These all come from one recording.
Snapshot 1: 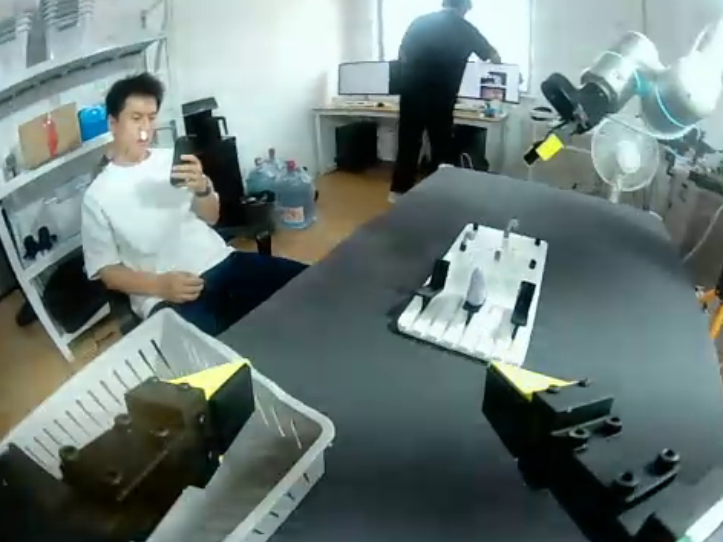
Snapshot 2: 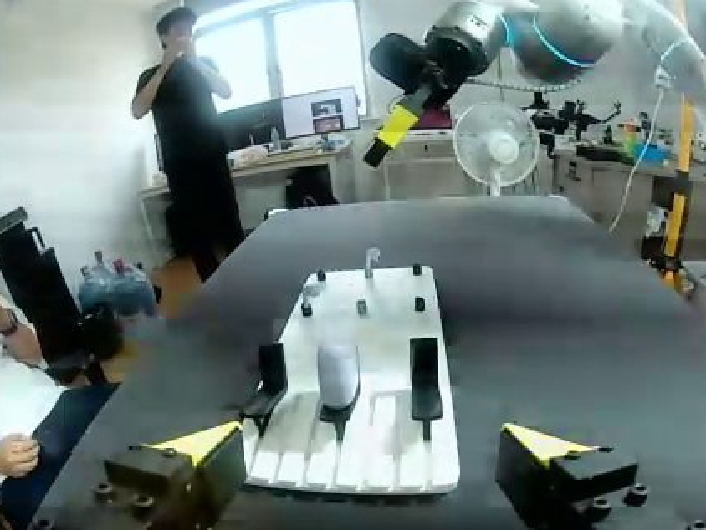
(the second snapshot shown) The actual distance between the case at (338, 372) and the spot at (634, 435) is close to 22 centimetres.
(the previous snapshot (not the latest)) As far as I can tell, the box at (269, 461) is 25 centimetres from the camera.
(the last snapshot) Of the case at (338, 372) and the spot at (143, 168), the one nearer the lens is the case at (338, 372).
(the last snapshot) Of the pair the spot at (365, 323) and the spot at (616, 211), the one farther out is the spot at (616, 211).
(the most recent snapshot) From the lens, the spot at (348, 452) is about 21 centimetres away.
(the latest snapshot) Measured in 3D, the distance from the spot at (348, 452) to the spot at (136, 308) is 201 centimetres.
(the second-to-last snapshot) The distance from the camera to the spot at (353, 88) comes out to 284 centimetres.
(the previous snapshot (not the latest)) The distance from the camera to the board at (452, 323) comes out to 37 centimetres.
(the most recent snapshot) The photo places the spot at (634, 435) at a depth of 17 centimetres.
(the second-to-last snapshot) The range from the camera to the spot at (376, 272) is 49 centimetres.
